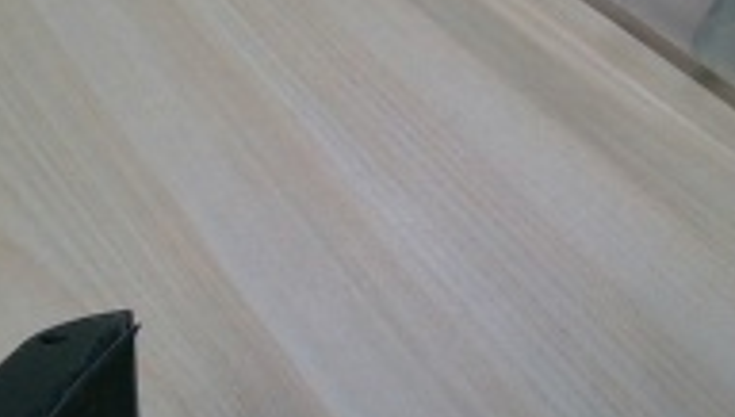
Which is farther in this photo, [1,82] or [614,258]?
[1,82]

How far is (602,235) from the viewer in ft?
0.53

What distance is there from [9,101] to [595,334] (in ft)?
0.47

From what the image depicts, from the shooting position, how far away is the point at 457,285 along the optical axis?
0.16 metres

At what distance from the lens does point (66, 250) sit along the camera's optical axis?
0.556 ft

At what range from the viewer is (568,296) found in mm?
155

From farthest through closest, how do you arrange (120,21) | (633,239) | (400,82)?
(120,21) → (400,82) → (633,239)

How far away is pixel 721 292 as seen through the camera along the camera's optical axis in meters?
0.15

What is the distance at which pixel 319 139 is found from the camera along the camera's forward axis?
0.601 feet

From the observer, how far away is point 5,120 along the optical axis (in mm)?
194

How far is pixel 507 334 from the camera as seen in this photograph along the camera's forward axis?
15.1 cm

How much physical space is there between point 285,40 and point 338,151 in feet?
0.12

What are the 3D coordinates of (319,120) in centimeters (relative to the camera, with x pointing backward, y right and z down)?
(-18.6, -1.1, -1.9)

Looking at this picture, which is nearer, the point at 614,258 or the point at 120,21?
the point at 614,258

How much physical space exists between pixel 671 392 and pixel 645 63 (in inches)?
3.16

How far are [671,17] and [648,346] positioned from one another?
72mm

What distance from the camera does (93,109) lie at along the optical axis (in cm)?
19.4

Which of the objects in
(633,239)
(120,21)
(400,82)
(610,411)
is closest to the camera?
(610,411)

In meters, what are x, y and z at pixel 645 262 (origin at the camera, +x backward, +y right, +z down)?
(-0.158, 0.053, 0.010)

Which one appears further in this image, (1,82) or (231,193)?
(1,82)

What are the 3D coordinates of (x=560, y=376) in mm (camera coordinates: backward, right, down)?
(-145, 34, 30)

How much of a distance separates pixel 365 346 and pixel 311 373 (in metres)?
0.01
